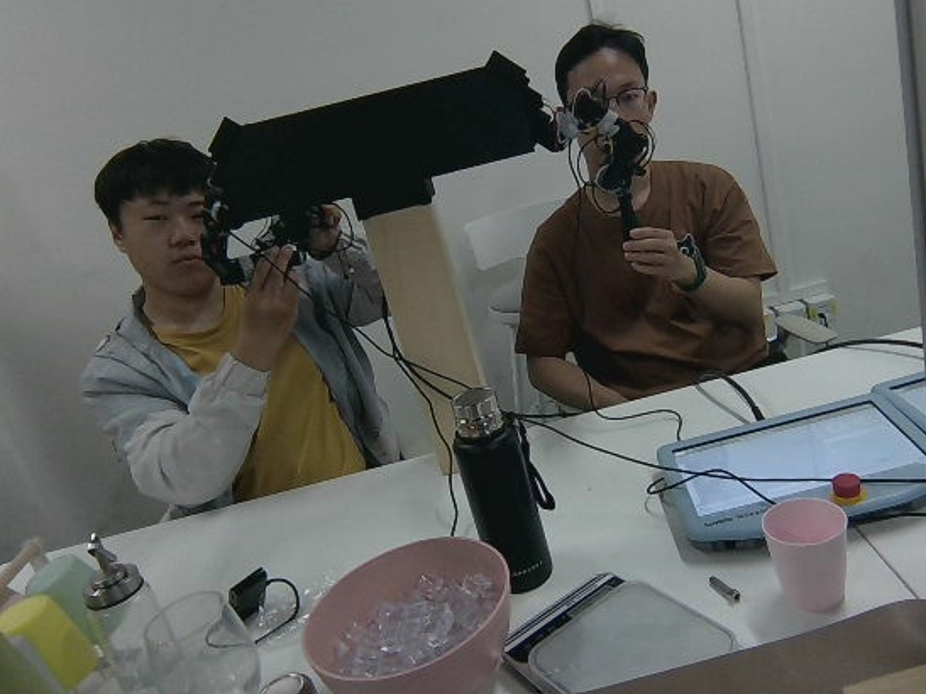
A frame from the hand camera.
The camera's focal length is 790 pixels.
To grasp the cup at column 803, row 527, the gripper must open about 2.5 in.
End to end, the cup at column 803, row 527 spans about 4.0 in.
